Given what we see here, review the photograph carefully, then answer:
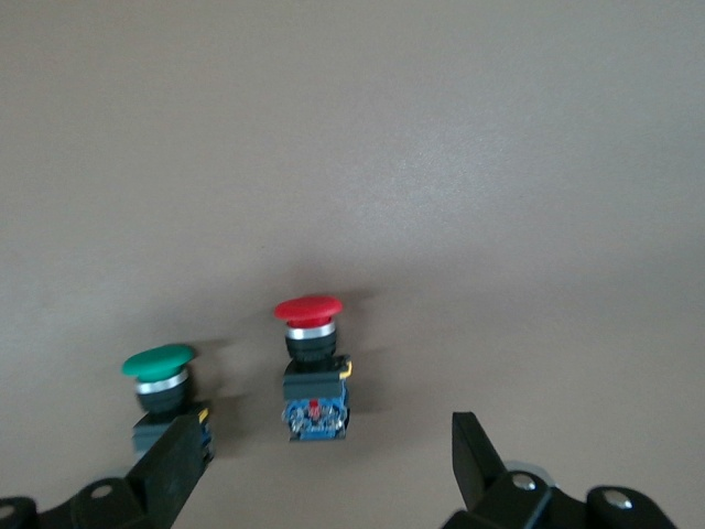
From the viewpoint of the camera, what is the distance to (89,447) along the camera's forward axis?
0.276 metres

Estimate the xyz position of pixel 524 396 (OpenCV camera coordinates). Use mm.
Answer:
(105, 81, 263)

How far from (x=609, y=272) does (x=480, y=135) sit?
0.114 meters

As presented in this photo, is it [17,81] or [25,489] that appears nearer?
[17,81]

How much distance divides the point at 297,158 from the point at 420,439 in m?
0.190

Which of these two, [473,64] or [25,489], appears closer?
[473,64]

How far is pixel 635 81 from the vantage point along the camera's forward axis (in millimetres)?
246

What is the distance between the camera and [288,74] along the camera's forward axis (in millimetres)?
252

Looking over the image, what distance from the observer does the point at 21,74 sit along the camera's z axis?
258 millimetres

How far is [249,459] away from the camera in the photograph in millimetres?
273

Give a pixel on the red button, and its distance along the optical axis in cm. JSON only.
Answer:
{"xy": [312, 369], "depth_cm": 24.3}

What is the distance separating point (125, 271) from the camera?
0.266m

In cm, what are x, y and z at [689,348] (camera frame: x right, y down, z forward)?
(20.4, 5.0, 25.8)

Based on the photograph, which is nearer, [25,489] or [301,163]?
[301,163]

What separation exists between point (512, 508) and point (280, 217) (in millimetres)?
203

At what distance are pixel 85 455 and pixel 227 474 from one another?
0.311 feet

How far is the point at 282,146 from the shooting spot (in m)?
0.256

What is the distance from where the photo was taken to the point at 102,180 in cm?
26.2

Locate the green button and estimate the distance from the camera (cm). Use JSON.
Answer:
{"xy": [165, 397], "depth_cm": 24.9}
